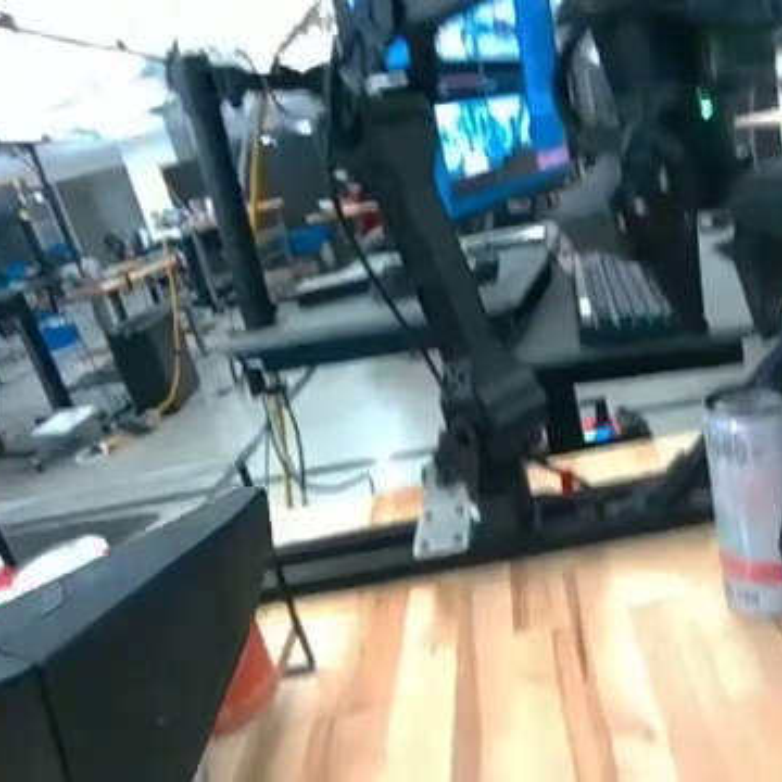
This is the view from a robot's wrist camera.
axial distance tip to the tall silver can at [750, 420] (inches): 12.2
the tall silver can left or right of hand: right
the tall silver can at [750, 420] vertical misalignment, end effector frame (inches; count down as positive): 4.2
